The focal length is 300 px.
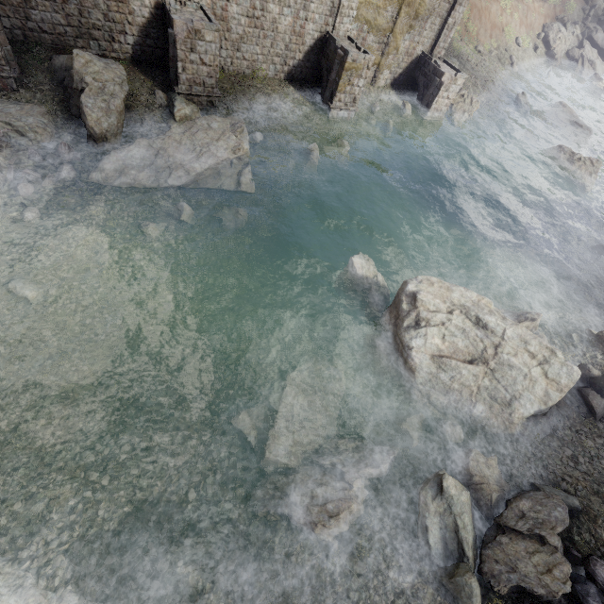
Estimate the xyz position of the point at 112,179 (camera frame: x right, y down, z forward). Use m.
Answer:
(-8.47, -5.47, 13.52)

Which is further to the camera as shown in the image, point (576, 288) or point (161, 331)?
point (576, 288)

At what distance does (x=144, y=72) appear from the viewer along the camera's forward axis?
651 inches

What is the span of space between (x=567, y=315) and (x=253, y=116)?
20.5 metres

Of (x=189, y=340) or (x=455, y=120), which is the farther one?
(x=455, y=120)

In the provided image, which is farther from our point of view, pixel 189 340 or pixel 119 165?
pixel 119 165

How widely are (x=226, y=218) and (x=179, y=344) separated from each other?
21.6ft

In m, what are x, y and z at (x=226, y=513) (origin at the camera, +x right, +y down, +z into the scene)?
(-2.15, 6.00, 8.55)

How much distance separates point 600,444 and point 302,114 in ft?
74.0

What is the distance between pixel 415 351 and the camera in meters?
10.7

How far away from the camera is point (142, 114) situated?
15586 millimetres

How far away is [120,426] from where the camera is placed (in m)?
9.26

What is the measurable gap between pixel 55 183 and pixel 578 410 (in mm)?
22908

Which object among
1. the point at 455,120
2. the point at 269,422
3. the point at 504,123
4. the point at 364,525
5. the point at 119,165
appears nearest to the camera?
the point at 364,525

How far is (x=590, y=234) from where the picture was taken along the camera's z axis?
68.9ft

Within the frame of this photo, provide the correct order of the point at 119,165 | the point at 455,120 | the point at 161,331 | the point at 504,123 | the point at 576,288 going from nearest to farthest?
the point at 161,331 < the point at 119,165 < the point at 576,288 < the point at 455,120 < the point at 504,123

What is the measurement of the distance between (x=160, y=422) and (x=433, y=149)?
83.7 feet

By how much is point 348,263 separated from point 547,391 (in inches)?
345

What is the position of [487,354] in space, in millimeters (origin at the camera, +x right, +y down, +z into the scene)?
(6563, 1854, 10688)

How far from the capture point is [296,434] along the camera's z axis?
995 centimetres

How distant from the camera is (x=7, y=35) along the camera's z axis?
13844 millimetres

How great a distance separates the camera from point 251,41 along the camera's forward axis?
59.7 ft

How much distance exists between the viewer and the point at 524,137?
2816cm
